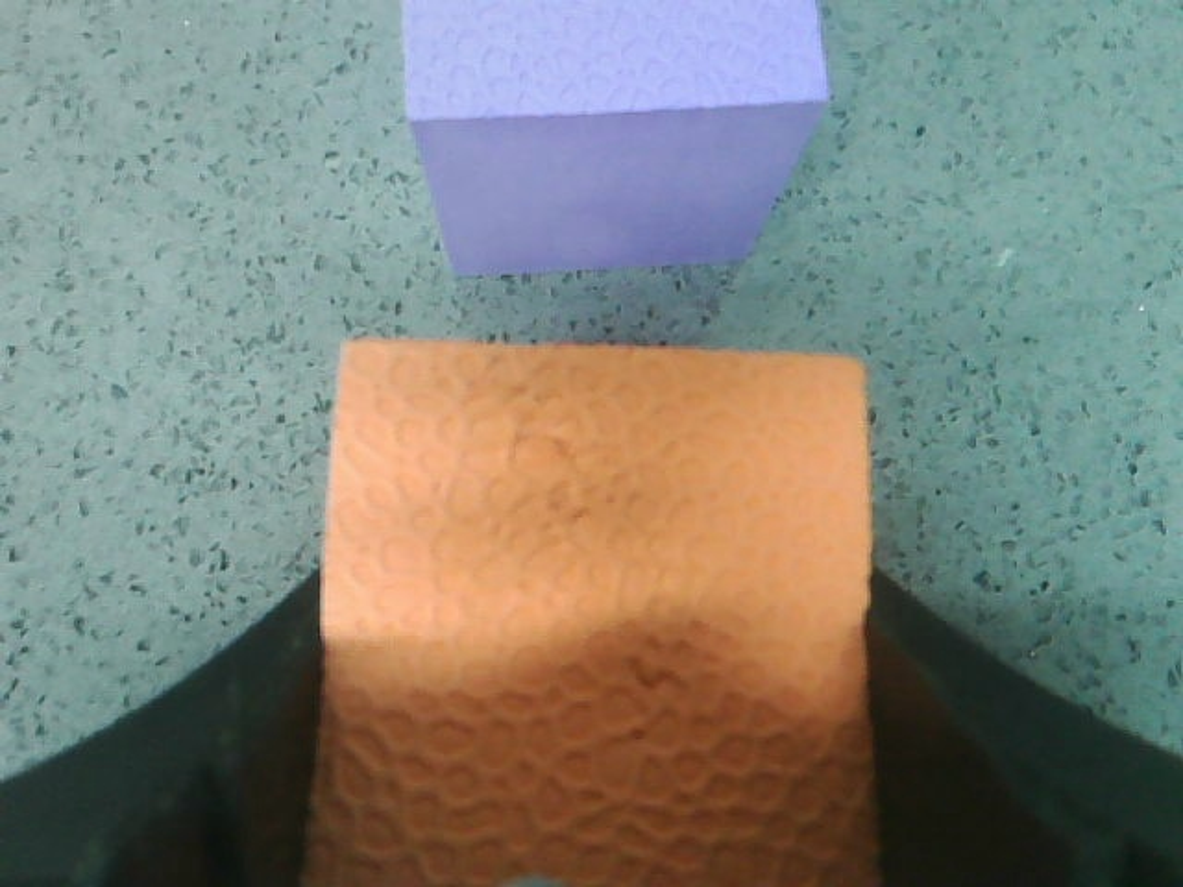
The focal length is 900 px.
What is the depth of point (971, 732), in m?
0.076
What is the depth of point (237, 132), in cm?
19.4
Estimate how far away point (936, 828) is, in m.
0.082
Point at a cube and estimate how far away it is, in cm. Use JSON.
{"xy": [597, 133], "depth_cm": 13.5}
